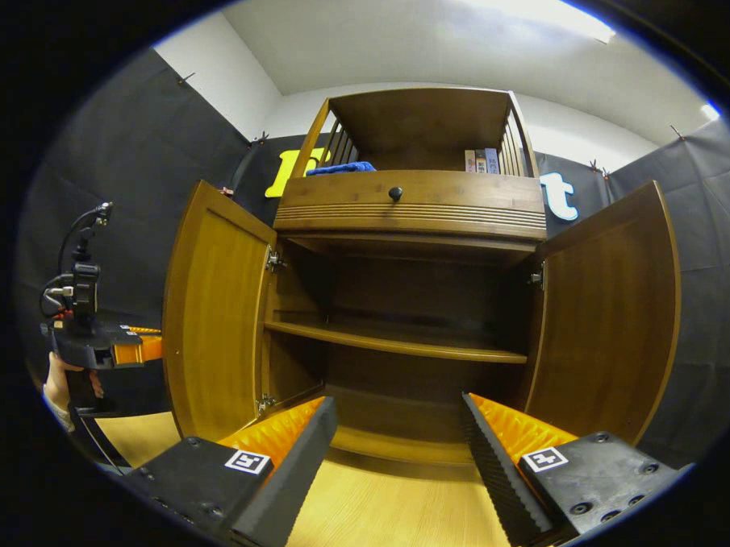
<question>What's the depth to point (556, 206)? A rough figure will do.</question>
<answer>87cm</answer>
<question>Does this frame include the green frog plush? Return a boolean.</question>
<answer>false</answer>
<question>Is the blue cloth @ (341, 168) more than 20cm from where the picture was taken? Return a boolean.</question>
<answer>true</answer>
<question>How far back from the lens is point (459, 450)? A rough figure will do.</question>
<answer>41cm</answer>
<question>Find the brown wooden shoe cabinet and give the pixel.</question>
<answer>(410, 204)</answer>
